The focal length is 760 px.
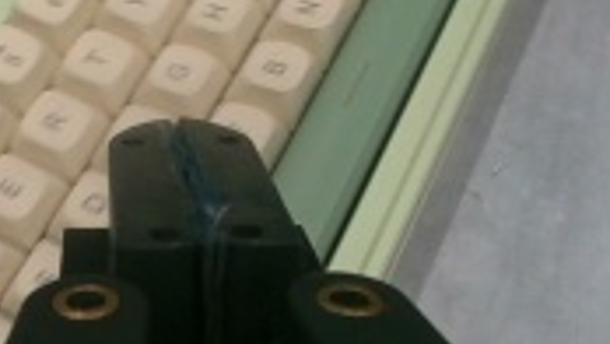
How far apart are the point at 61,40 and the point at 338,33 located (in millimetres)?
65

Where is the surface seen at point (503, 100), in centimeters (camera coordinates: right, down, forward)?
(4.8, -1.8, 21.0)

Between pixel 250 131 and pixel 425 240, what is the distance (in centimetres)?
5.1

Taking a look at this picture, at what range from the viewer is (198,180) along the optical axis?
9.8 cm

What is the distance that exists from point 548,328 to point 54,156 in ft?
0.375

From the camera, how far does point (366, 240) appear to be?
0.164 m

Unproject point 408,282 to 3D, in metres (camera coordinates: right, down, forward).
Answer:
(0.023, 0.026, 0.182)

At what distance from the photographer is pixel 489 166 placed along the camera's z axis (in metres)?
0.199

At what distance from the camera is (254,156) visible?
108 mm

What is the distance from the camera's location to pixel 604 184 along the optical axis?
0.198m

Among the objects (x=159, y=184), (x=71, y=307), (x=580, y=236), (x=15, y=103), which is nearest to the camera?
(x=71, y=307)

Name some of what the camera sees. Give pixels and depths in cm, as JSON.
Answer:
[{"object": "long green space bar", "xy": [380, 61], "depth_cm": 17.8}]

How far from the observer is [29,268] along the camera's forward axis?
14.7 centimetres

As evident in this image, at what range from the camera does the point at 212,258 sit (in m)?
0.084

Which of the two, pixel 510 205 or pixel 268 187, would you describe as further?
pixel 510 205

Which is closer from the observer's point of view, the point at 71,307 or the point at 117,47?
the point at 71,307

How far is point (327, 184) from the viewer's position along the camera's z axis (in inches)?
6.40
